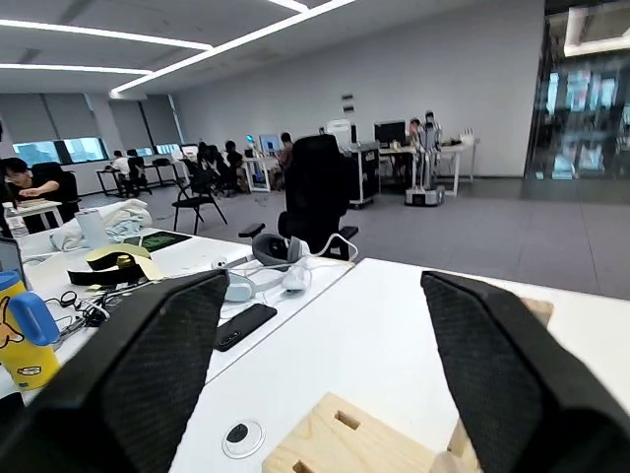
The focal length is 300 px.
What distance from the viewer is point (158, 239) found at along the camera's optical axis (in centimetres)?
108.1

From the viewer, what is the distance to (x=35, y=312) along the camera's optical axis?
46.9cm

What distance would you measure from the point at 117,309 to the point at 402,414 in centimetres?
40.9

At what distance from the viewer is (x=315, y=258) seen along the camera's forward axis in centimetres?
85.1

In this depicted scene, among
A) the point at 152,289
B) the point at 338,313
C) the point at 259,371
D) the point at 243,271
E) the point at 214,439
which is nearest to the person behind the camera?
the point at 152,289

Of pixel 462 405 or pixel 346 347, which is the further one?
pixel 346 347

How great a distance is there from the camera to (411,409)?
1.305ft

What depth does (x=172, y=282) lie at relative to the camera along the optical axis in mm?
75

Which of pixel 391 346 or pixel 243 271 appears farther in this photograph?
pixel 243 271

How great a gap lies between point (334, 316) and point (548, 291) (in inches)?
17.48

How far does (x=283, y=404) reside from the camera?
0.418 metres

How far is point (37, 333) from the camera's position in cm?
46.6

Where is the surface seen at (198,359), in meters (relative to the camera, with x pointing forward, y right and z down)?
(0.078, -0.032, 0.026)

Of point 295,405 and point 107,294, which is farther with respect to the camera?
point 107,294

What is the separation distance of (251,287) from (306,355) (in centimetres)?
24.6

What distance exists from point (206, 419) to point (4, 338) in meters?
0.344

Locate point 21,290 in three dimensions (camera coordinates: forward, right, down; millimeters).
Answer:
(477, -484, 50)

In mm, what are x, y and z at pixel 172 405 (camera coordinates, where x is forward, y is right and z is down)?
(68, -34, 33)

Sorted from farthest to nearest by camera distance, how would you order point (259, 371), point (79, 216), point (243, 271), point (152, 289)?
point (79, 216), point (243, 271), point (259, 371), point (152, 289)

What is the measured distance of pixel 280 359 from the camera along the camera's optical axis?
19.67 inches

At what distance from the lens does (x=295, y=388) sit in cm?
44.1

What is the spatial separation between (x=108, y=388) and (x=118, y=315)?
17 mm

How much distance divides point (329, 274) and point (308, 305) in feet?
0.467
